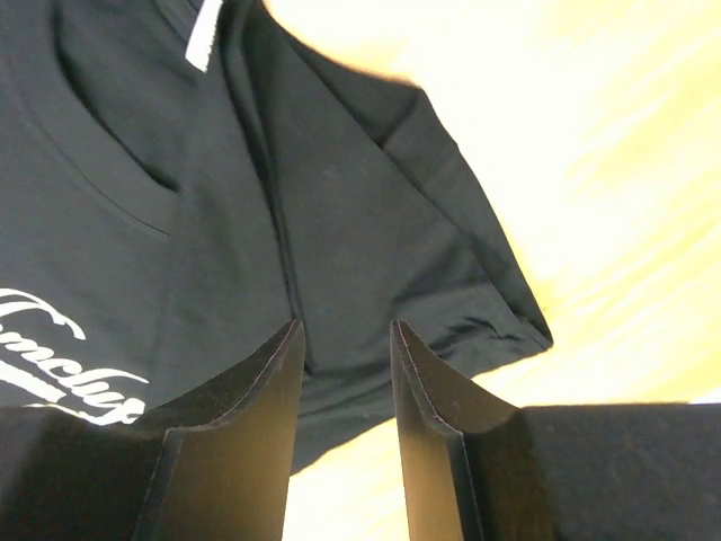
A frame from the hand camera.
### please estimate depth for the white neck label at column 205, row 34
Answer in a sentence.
The camera sees the white neck label at column 205, row 34 at a depth of 0.173 m.

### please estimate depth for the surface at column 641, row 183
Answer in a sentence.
The camera sees the surface at column 641, row 183 at a depth of 0.212 m.

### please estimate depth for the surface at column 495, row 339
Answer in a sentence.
The camera sees the surface at column 495, row 339 at a depth of 0.248 m.

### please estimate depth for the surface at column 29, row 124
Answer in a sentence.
The camera sees the surface at column 29, row 124 at a depth of 0.187 m.

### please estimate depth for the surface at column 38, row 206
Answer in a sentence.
The camera sees the surface at column 38, row 206 at a depth of 0.205 m.

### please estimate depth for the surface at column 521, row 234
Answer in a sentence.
The camera sees the surface at column 521, row 234 at a depth of 0.223 m.

